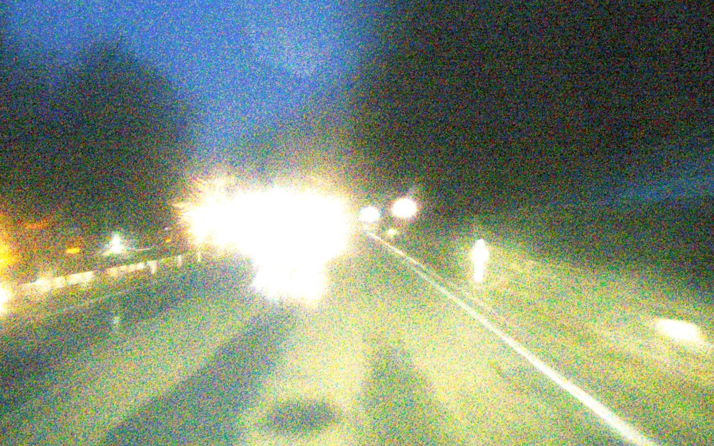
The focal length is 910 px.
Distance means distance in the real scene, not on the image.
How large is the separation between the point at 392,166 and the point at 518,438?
178 feet

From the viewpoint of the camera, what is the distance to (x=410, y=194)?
198 feet

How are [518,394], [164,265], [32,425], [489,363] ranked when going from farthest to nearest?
[164,265] > [489,363] > [518,394] > [32,425]

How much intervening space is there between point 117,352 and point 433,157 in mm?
50433

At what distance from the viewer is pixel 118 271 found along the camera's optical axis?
2182 centimetres

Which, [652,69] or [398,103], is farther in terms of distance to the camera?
[398,103]

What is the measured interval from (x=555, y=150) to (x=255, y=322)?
15728mm

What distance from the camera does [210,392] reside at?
8126 millimetres

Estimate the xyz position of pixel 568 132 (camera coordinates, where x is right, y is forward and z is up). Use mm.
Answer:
(5560, 23800, 2254)

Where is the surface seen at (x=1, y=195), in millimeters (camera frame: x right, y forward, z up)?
(-25990, 67256, 1930)

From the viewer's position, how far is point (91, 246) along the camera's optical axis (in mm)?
21475

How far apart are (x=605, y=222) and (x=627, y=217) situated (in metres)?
0.79

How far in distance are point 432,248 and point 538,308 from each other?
149 feet

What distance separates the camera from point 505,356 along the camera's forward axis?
10562 millimetres

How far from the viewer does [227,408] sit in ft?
24.3

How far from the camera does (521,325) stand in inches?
530

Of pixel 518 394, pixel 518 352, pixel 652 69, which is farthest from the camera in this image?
pixel 652 69

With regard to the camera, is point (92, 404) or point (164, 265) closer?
point (92, 404)

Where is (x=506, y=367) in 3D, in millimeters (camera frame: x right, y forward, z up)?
(1576, 9571, -1453)

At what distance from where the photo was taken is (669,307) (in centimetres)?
950

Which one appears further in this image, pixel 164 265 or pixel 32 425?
pixel 164 265

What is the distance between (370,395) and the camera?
8057 millimetres

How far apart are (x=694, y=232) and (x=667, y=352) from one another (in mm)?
1240
